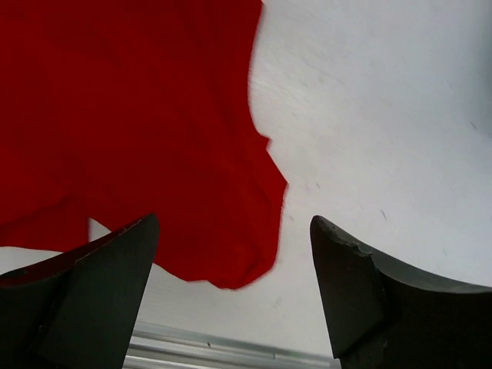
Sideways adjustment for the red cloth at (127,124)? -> 9.2 cm to the left.
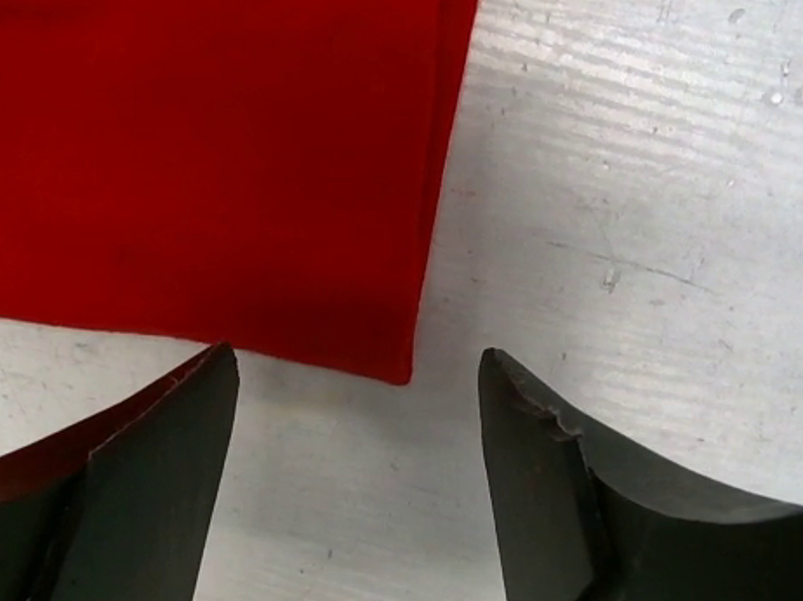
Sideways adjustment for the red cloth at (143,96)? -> 5.2 cm to the left.
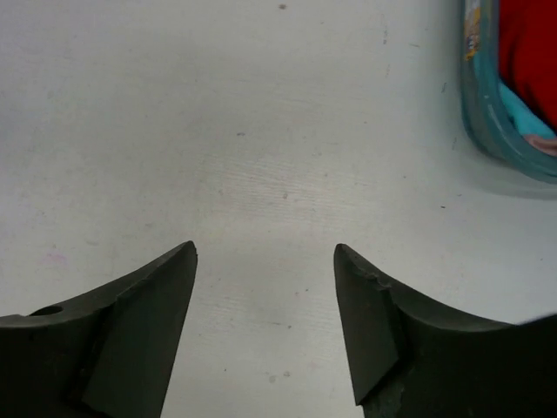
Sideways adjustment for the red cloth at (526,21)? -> 22.8 cm to the right.
